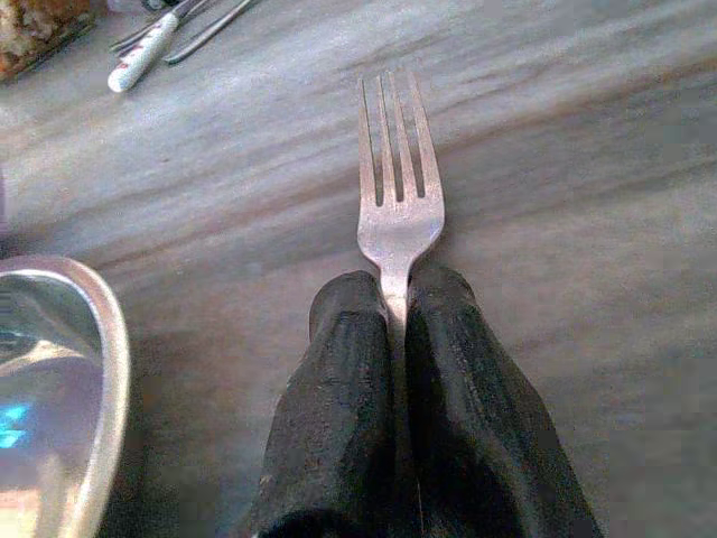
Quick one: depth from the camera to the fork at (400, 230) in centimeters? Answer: about 11.7cm
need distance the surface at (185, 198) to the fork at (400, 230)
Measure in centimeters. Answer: about 8.2cm
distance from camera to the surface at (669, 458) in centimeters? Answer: about 6.8cm
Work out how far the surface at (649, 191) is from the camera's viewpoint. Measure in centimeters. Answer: about 9.7cm
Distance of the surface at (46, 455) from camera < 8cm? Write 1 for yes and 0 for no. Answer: 0
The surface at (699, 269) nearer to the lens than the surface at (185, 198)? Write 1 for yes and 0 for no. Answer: 1
